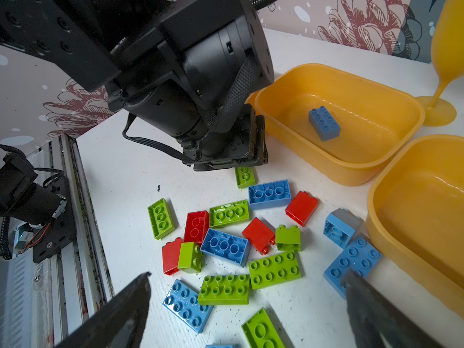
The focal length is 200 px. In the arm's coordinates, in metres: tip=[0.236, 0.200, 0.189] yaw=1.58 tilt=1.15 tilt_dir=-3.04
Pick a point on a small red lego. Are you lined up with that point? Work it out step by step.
Small red lego: pixel (171, 249)
Where the gripper would land if lowered straight down: (280, 314)
Gap right in the image: about -0.152 m
Gap up in the image: about 0.078 m
Image right, in the arm's axes = (cos(yaw), sin(yaw)) = (cos(1.58), sin(1.58)) = (-0.009, 1.000)
Image up, in the arm's axes = (-sin(yaw), cos(yaw)) = (-1.000, -0.009)
Move = gap right * image right + gap up * image up = -0.152 * (-0.009, 1.000) + 0.078 * (-1.000, -0.009) = (-0.077, -0.153) m
Target = tip + move = (0.236, 0.200) + (-0.077, -0.153) = (0.159, 0.047) m
Length of the move = sqrt((-0.077)^2 + (-0.153)^2) = 0.171 m
Lined up (within 0.02 m)? 0.171 >= 0.02, so no
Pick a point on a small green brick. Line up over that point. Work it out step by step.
Small green brick: pixel (223, 289)
Where the gripper would land if lowered straight down: (280, 314)
Gap right in the image: about -0.067 m
Gap up in the image: about 0.026 m
Image right, in the arm's axes = (cos(yaw), sin(yaw)) = (cos(1.58), sin(1.58)) = (-0.009, 1.000)
Image up, in the arm's axes = (-sin(yaw), cos(yaw)) = (-1.000, -0.009)
Move = gap right * image right + gap up * image up = -0.067 * (-0.009, 1.000) + 0.026 * (-1.000, -0.009) = (-0.025, -0.067) m
Target = tip + move = (0.236, 0.200) + (-0.025, -0.067) = (0.211, 0.133) m
Length of the move = sqrt((-0.025)^2 + (-0.067)^2) = 0.072 m
Lined up to begin with (within 0.02 m)? 0.072 >= 0.02, so no
